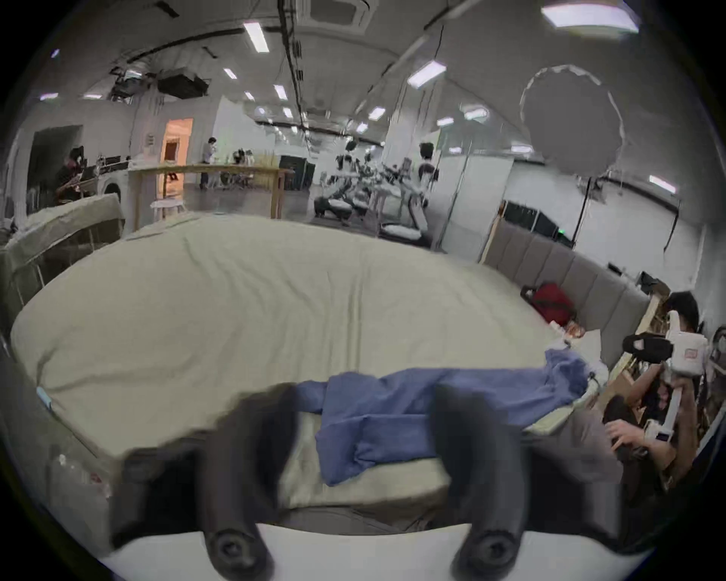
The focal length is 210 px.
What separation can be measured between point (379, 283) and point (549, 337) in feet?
2.252

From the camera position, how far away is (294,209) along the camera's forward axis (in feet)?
13.818

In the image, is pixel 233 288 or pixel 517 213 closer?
pixel 233 288

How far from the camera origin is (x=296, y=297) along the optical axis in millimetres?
443

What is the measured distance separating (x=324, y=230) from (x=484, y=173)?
2913mm

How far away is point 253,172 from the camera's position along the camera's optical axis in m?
1.484

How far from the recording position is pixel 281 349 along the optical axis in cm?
30.2

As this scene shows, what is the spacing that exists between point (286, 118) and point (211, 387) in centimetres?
840.0

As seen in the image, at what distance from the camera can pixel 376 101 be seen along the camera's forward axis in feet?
17.170

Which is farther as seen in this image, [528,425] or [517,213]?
[517,213]

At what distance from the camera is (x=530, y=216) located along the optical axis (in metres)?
3.223

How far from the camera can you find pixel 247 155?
4.939 meters

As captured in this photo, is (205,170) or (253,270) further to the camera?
(205,170)

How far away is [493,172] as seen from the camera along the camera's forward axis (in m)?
2.413

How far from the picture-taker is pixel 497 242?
1.273 meters

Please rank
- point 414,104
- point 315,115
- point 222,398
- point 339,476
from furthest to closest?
point 315,115 > point 414,104 > point 222,398 > point 339,476

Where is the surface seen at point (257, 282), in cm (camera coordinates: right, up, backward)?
(-24.0, 1.9, -45.0)

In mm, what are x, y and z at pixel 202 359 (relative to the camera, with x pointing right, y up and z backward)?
(-222, -94, -234)

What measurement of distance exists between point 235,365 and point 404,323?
340 mm

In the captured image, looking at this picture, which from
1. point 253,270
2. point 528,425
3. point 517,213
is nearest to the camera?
point 528,425

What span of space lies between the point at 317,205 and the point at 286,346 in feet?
12.297

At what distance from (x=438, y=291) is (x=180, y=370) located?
697mm

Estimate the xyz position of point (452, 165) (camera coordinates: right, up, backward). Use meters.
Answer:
(1.635, 2.287, -3.279)
